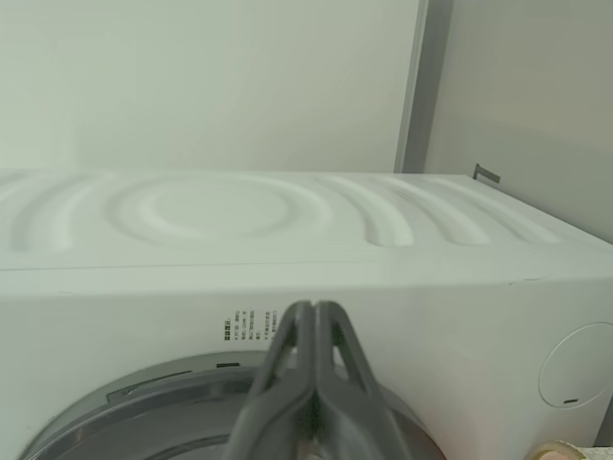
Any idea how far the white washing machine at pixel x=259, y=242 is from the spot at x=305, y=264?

6.6 centimetres

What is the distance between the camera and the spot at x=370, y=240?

53.2 centimetres

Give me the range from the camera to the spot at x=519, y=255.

50.4 centimetres

